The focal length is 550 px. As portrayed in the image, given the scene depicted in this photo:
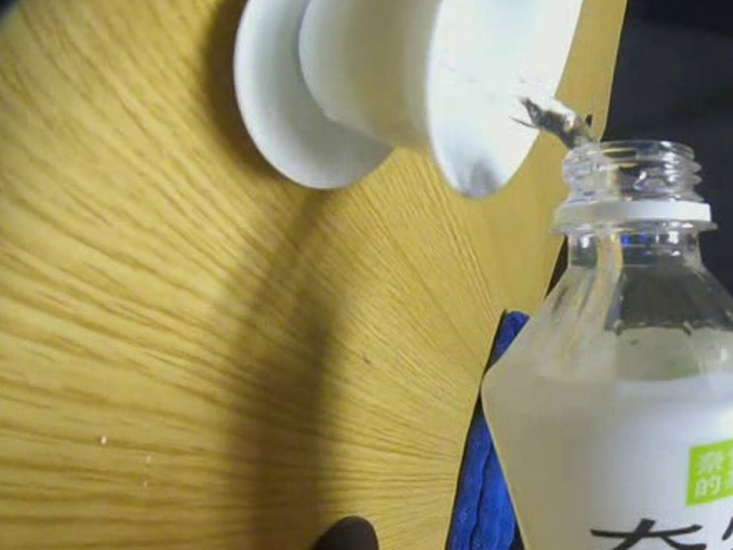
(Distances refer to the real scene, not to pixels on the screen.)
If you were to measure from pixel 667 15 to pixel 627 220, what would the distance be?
699 mm

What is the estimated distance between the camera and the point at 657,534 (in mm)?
64

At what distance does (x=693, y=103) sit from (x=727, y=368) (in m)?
0.624

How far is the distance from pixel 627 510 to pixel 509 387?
0.030m

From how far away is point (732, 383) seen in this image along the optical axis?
6.1 centimetres

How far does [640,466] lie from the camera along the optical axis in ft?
0.211

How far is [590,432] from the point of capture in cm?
6.8

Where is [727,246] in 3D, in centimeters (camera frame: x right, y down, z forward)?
(37.4, -4.8, 46.5)

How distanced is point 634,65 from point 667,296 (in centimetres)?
65.4

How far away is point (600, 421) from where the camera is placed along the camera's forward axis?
0.067 m

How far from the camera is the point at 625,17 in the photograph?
0.596m

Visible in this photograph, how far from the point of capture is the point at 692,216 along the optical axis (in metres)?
0.076

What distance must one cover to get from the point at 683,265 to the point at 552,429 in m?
0.041

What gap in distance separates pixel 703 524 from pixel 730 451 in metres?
0.016

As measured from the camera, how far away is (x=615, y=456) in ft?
0.217

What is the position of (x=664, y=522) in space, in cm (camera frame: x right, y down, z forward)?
(4.4, 4.4, 6.3)

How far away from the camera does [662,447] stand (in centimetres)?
6.2

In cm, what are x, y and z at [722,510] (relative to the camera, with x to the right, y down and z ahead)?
(5.4, 4.3, 6.1)
